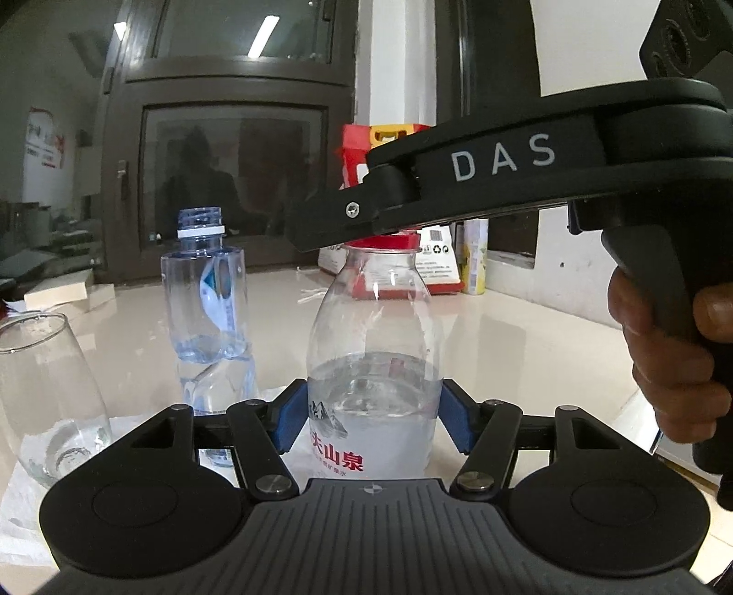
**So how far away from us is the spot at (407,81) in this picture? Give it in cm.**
Approximately 86 centimetres.

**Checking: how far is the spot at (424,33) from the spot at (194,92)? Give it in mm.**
Approximately 673 millimetres.

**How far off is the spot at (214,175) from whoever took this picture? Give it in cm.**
Approximately 79 centimetres.

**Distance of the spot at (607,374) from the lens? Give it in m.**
Approximately 0.34 metres.

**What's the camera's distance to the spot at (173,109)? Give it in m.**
Approximately 0.67 metres.

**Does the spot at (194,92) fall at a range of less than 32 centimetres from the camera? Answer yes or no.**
No.

